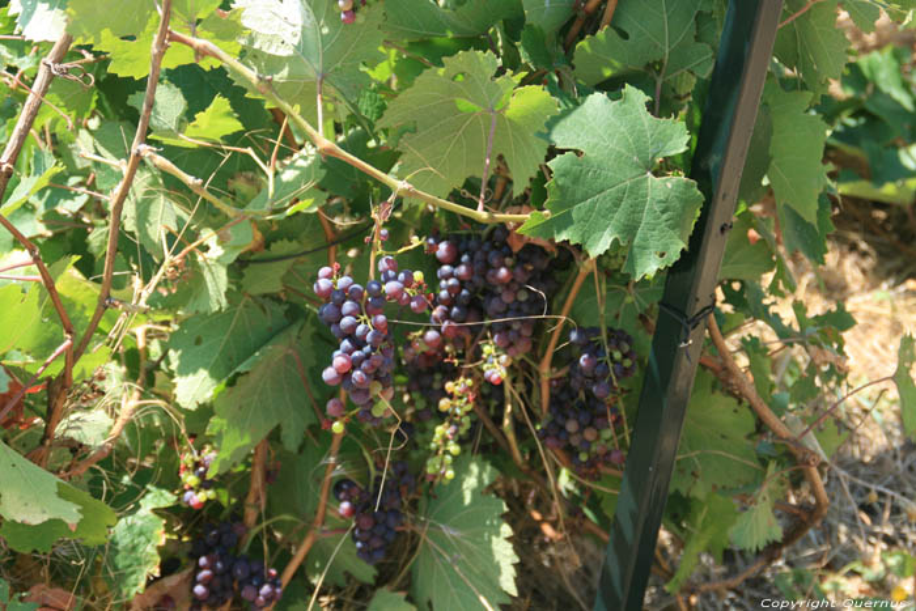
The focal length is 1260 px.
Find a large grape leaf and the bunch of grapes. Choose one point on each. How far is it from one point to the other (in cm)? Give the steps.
Large grape leaf: pixel (618, 183), depth ≈ 104.2 cm
Bunch of grapes: pixel (359, 340), depth ≈ 108.3 cm
Difference in the image plane ≈ 25.4 cm
Depth difference = 108.3 - 104.2 = 4.1 cm
Total distance = sqrt(difference in the image plane^2 + depth difference^2) = sqrt(25.4^2 + 4.1^2) = 25.7 cm
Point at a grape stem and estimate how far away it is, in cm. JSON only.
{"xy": [329, 144], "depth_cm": 105.2}
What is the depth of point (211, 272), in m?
1.205
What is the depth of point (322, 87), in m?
1.140
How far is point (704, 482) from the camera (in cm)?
134.6
